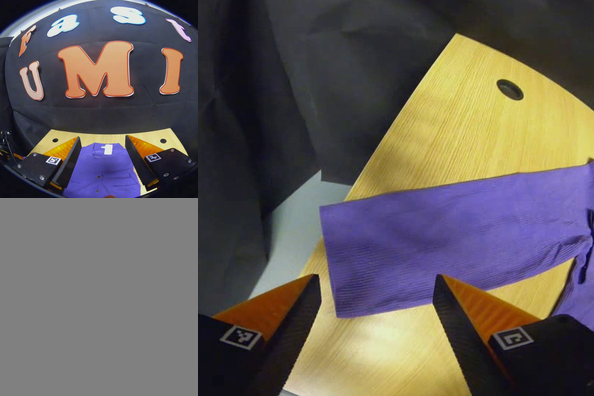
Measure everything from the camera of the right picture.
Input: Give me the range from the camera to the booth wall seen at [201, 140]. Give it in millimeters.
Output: 324
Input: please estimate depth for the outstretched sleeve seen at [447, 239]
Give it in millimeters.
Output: 243
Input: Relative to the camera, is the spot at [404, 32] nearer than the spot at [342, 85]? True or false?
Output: True
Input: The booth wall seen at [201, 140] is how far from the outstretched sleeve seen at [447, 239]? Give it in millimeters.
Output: 477
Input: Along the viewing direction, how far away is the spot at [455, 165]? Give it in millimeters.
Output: 281
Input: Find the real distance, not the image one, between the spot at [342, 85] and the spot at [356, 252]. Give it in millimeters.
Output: 538
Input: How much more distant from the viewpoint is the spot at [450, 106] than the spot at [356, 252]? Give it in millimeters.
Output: 84
